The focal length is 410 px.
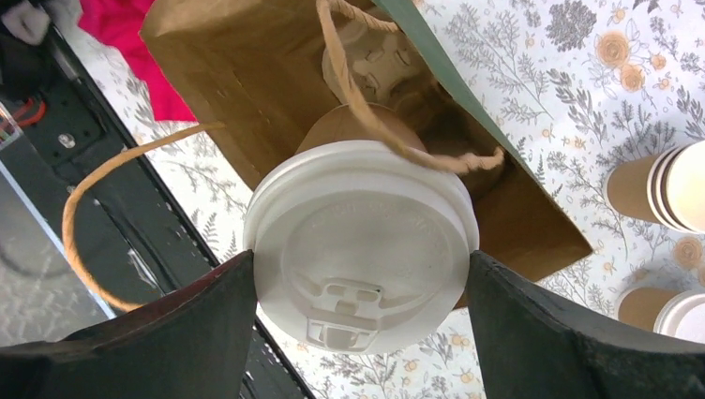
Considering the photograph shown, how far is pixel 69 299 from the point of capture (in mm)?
457

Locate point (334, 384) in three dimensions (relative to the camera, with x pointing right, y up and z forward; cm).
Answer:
(-2.1, -21.7, 46.9)

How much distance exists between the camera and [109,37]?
0.431 meters

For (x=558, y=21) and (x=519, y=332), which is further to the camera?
(x=558, y=21)

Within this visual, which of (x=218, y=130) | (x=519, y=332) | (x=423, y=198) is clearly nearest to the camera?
(x=519, y=332)

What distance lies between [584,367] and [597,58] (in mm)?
515

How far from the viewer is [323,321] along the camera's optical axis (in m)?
0.151

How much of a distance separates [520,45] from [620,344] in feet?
1.572

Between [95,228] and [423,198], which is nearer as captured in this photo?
[423,198]

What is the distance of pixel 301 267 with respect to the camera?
0.467ft

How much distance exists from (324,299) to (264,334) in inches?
13.90

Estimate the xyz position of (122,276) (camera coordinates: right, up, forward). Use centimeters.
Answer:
(-25.8, -8.7, 45.8)

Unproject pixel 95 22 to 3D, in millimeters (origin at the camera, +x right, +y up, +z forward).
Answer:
(-258, 177, 414)

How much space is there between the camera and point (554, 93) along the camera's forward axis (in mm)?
469

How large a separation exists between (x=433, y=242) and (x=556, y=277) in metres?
0.409

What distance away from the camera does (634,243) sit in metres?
0.474

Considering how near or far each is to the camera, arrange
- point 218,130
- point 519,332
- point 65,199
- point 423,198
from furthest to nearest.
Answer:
1. point 65,199
2. point 218,130
3. point 423,198
4. point 519,332

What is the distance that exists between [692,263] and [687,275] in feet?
0.052

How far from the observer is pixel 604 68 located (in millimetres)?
470

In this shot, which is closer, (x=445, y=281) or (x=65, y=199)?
(x=445, y=281)

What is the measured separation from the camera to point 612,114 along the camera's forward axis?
18.55 inches

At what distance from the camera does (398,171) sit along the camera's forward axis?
127 mm

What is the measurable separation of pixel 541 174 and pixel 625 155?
4.20 inches
